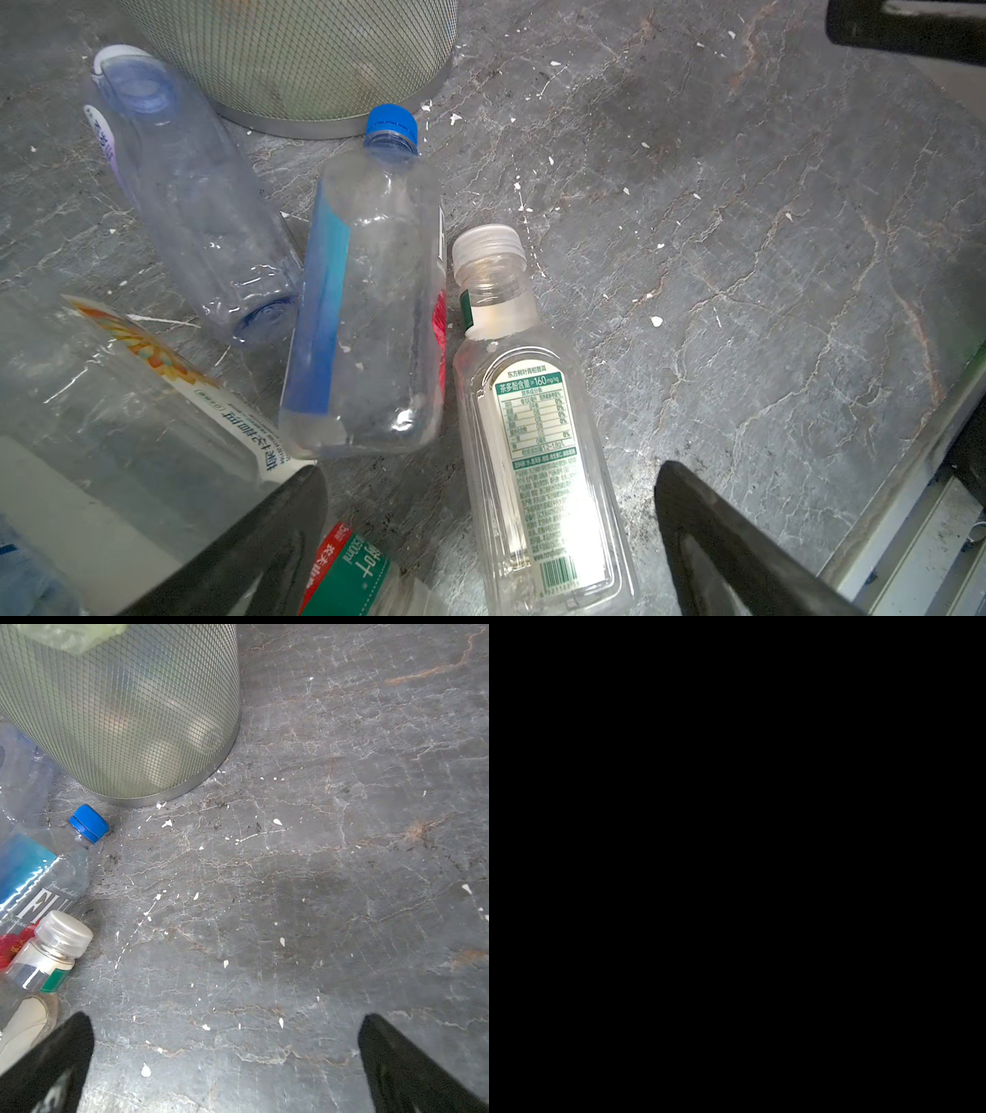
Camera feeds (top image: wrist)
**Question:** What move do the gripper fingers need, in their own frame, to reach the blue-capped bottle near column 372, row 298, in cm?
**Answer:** left: 5.1 centimetres, up: 1.8 centimetres, forward: 7.2 centimetres

